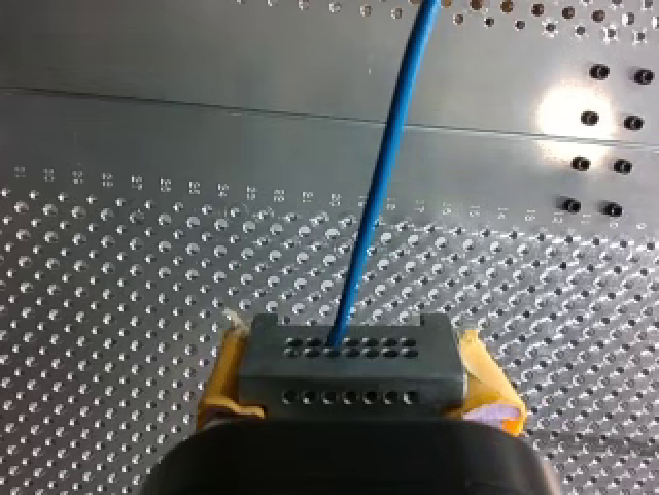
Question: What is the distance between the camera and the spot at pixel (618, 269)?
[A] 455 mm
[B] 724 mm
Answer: A

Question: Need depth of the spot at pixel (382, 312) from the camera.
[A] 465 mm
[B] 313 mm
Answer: A

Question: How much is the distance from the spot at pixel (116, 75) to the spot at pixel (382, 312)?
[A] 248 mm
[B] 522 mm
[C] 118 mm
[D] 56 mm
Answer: A

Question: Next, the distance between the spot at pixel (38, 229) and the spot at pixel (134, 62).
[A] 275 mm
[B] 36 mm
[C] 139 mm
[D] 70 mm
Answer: C

